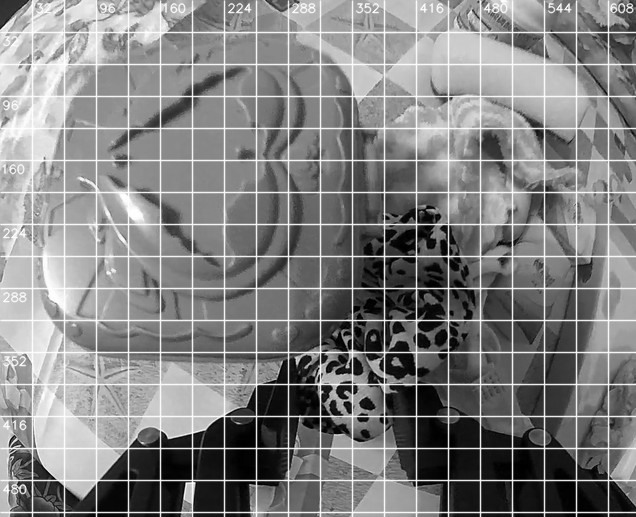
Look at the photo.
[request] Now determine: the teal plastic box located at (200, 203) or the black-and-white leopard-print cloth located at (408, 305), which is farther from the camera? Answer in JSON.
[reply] {"estimate": "black-and-white leopard-print cloth"}
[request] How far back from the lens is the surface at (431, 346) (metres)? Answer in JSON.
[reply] {"estimate_m": 0.082}
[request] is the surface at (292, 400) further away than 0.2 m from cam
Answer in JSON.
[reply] {"estimate": false}
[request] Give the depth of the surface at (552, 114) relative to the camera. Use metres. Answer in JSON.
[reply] {"estimate_m": 0.119}
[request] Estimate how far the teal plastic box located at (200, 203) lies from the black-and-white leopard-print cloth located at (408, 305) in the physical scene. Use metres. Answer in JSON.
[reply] {"estimate_m": 0.066}
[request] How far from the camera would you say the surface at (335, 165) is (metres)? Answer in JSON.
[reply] {"estimate_m": 0.064}
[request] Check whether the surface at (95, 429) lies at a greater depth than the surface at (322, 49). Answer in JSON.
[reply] {"estimate": false}
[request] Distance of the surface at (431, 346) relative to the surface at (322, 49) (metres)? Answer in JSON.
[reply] {"estimate_m": 0.178}
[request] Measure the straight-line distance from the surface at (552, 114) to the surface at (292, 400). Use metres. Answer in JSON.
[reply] {"estimate_m": 0.181}
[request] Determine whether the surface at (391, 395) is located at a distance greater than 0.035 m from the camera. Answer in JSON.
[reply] {"estimate": true}
